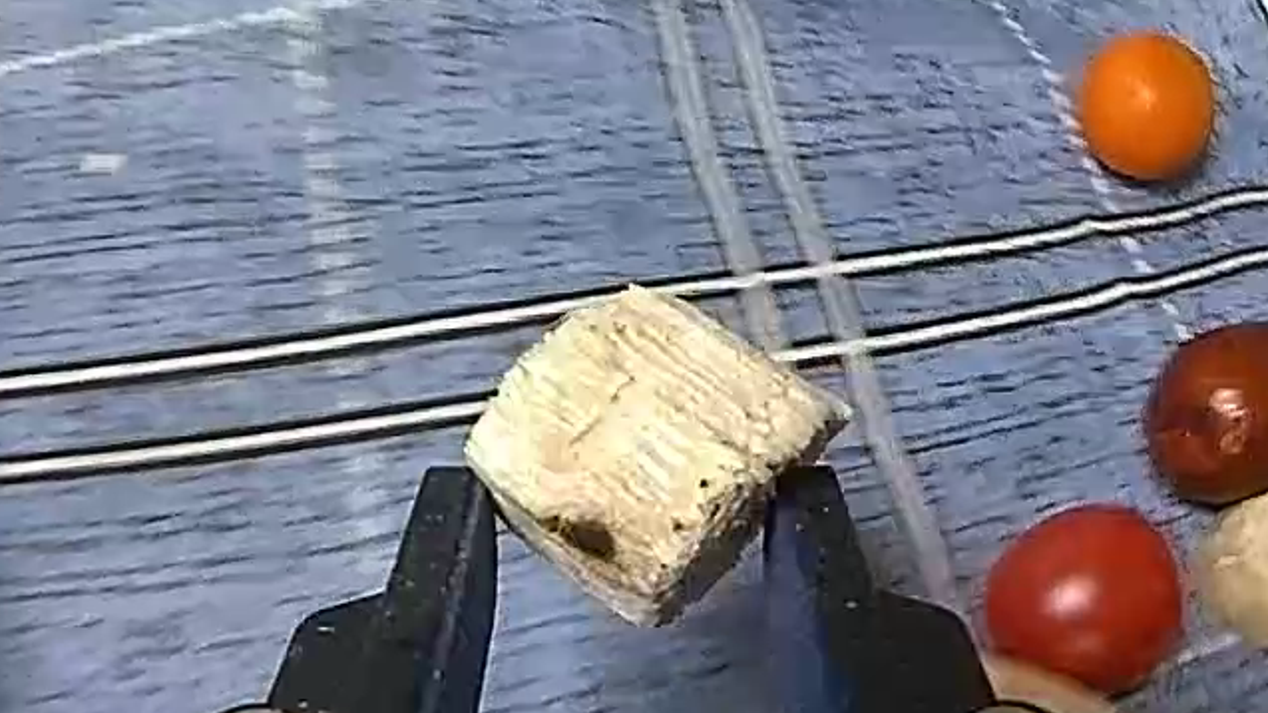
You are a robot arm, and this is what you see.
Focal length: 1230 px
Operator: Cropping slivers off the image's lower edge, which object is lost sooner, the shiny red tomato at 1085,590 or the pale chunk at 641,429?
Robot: the shiny red tomato
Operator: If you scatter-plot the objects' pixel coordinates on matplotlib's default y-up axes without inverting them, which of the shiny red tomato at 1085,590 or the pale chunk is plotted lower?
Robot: the pale chunk
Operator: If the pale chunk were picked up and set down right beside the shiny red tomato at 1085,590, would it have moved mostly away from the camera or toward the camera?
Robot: away from the camera
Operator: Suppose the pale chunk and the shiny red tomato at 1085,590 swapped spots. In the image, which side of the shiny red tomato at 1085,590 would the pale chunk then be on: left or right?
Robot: right
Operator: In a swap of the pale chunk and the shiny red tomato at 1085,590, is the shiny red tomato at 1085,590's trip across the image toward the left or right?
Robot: left
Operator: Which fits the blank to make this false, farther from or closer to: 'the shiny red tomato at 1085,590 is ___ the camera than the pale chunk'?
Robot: closer to
